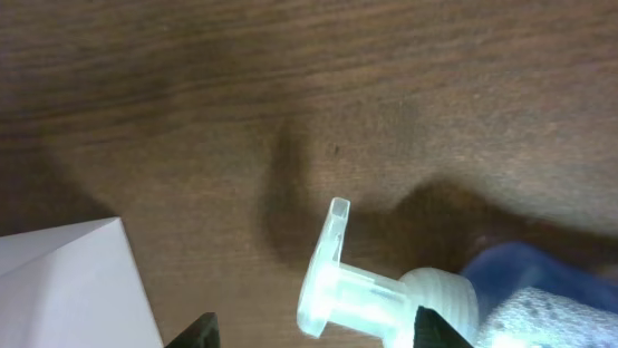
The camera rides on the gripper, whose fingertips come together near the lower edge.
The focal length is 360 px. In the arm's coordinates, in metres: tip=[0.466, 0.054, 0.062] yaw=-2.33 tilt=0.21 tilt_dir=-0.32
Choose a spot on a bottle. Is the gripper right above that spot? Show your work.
Bottle: at (563, 327)
Where the gripper would land: (315, 261)
Error right in the image ~ 0.082 m
Error up in the image ~ -0.011 m
Image right, in the arm's axes = (cos(yaw), sin(yaw)) = (cos(-2.33), sin(-2.33)) = (-0.688, -0.725)
Image up, in the arm's axes = (-sin(yaw), cos(yaw)) = (0.725, -0.688)
Move = error right * image right + error up * image up = 0.082 * (-0.688, -0.725) + (-0.011) * (0.725, -0.688) = (-0.064, -0.052) m
Goal = tip + move = (0.466, 0.054) + (-0.064, -0.052) = (0.402, 0.002) m
Distance to move = sqrt((-0.064)**2 + (-0.052)**2) = 0.082 m
Lined up (within 0.02 m)? 0.082 >= 0.02, so no
